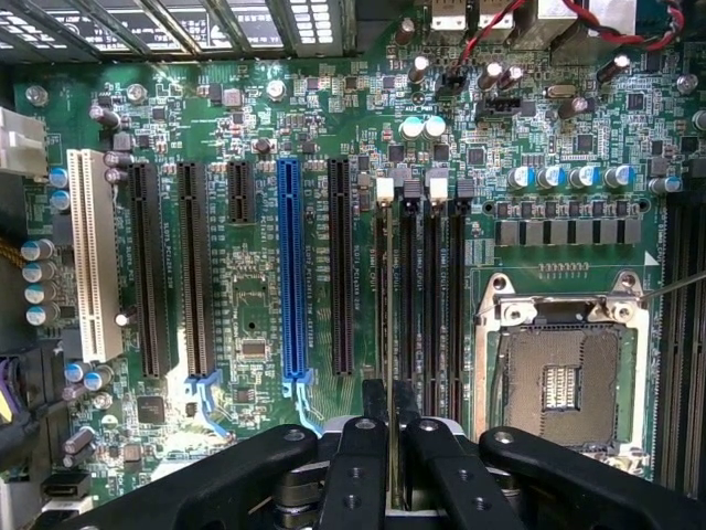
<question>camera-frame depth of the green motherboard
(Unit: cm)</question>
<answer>Roughly 17.6cm.</answer>
